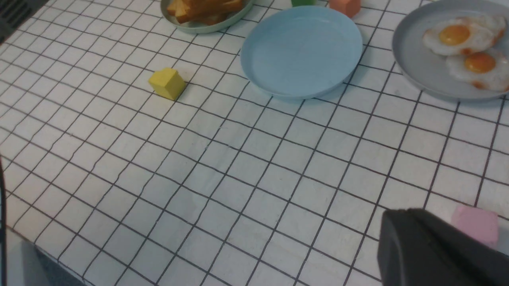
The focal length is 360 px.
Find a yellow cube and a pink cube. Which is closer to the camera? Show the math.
Yellow cube: pixel (167, 82), depth ≈ 55.0 cm
Pink cube: pixel (476, 221), depth ≈ 36.1 cm
Depths: 36.1 < 55.0
Answer: pink cube
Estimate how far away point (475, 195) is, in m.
0.408
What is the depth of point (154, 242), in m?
0.456
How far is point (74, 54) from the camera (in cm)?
68.8
